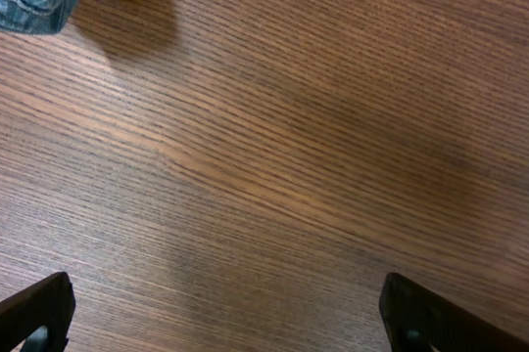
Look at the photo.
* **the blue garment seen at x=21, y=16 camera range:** 82 mm
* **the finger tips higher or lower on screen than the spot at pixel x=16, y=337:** higher
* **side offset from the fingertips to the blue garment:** 53 mm left
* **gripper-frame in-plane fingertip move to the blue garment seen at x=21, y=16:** 53 mm left / 74 mm up
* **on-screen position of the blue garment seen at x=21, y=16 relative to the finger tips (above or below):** above
